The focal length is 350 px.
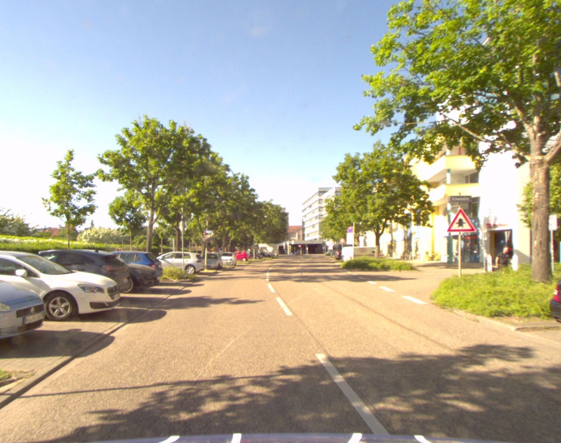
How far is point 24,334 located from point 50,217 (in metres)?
15.3

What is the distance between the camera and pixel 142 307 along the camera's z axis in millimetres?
9759

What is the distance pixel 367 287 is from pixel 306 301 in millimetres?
5140

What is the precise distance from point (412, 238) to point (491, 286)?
4014cm

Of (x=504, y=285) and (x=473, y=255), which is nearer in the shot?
(x=504, y=285)

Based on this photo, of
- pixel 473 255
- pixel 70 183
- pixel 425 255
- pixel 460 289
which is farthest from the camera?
pixel 425 255

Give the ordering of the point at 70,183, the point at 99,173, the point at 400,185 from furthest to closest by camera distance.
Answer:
1. the point at 400,185
2. the point at 70,183
3. the point at 99,173

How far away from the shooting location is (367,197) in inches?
1140

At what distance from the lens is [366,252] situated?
33439 mm

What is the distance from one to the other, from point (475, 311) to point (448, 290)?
6.99 feet

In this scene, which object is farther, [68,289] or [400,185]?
[400,185]

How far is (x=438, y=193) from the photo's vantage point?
1497 inches

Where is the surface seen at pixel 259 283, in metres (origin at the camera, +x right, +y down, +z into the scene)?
(-1.05, 2.85, 16.05)

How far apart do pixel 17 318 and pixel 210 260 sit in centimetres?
2460

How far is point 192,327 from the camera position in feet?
24.2

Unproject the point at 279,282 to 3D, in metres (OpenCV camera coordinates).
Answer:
(-0.16, 2.88, 16.55)

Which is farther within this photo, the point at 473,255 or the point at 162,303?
the point at 473,255

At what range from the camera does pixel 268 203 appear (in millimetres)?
57433

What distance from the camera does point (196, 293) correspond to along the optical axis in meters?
13.1

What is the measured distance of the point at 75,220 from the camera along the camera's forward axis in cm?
1899

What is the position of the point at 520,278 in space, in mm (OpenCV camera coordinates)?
(6500, 1623, 10571)

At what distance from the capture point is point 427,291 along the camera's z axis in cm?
1407

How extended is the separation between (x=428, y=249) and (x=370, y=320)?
37.3 m
